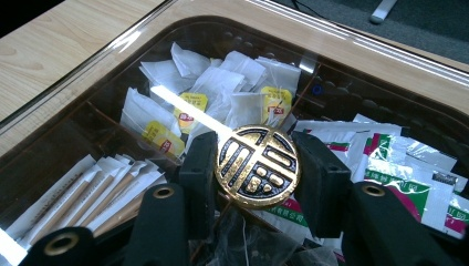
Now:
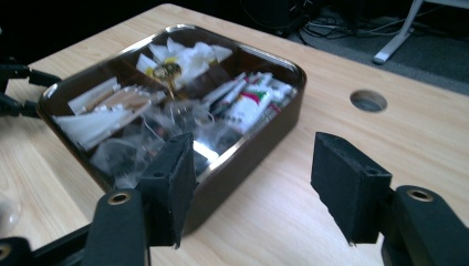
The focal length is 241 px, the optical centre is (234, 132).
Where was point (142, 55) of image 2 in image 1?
[131, 92]
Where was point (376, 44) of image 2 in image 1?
[372, 0]
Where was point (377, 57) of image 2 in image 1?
[375, 15]
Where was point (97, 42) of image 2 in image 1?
[33, 39]
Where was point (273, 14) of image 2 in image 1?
out of view
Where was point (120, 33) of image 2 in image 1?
[70, 20]
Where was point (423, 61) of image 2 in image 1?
[421, 18]
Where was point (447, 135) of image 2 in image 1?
out of view
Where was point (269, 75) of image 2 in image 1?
[397, 132]
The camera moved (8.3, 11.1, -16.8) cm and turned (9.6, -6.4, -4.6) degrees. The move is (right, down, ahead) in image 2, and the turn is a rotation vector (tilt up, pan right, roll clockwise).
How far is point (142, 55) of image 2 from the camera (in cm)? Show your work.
In image 1: (131, 92)
Lens distortion: small
With the camera's turn undone = (131, 92) rotated by (-9.6, 6.4, 4.6) degrees = (165, 127)
Shift in y = 127 − 55 = 72 px
Pixels from centre = 127 − 132 = -5 px
Depth = (focal length × move down − pixels from centre × move ahead) ÷ shift = (241 × 11.1 − (-5) × (-16.8)) ÷ 72 = (2675.1 − 84) ÷ 72 = 2591.1 ÷ 72 = 36.0 cm
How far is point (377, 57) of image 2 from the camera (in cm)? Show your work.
In image 1: (375, 15)
Lens distortion: small
With the camera's turn undone = (375, 15) rotated by (-9.6, 6.4, 4.6) degrees = (411, 67)
Shift in x = 411 − 377 = 34 px
Pixels from centre = 411 − 234 = 177 px
Depth = (focal length × move right − pixels from centre × move ahead) ÷ shift = (241 × 8.3 − 177 × (-16.8)) ÷ 34 = (2000.3 − (-2973.6)) ÷ 34 = 4973.9 ÷ 34 = 146.3 cm
